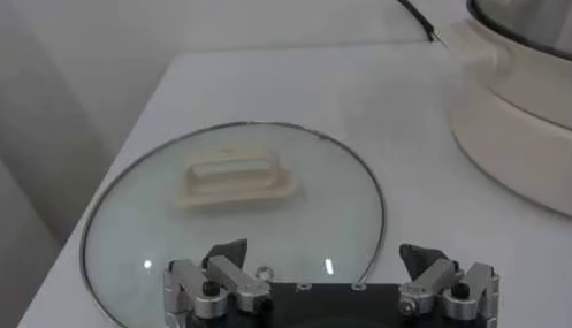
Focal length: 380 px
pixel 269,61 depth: 62.3cm
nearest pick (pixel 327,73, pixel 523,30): Pixel 523,30
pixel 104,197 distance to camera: 38.4cm
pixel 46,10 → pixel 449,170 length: 63.2cm
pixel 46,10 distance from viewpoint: 60.1cm
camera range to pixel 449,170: 40.1cm
